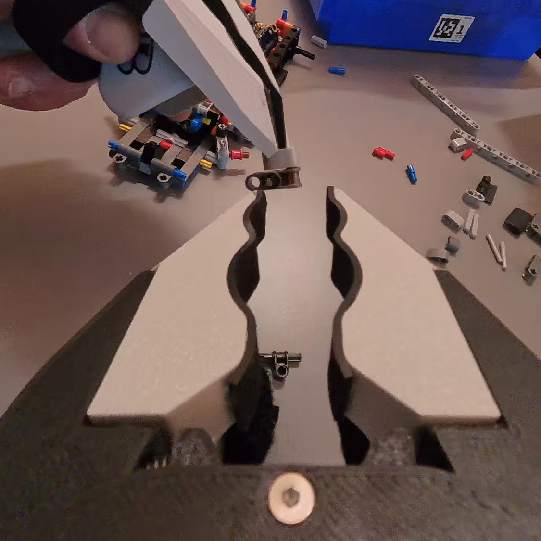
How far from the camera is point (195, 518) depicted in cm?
5.2

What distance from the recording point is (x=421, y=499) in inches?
2.03

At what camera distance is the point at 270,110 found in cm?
14.8

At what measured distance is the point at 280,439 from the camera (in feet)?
0.687

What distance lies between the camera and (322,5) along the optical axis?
340 millimetres

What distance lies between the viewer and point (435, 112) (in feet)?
1.165

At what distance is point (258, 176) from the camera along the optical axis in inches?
6.32

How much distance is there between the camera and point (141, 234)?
0.252 metres

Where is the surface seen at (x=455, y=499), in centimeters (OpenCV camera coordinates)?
(2.4, 2.9, 5.1)

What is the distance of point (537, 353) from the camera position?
9.85 inches
